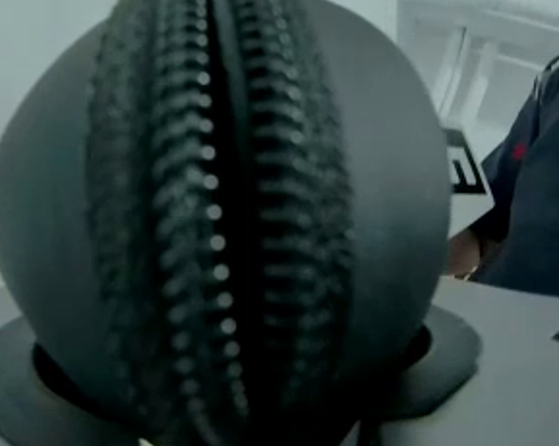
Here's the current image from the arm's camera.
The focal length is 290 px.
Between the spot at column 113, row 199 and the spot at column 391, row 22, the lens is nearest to the spot at column 113, row 199.
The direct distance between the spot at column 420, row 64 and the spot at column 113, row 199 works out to 200 centimeters.
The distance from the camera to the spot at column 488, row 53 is 134 centimeters.
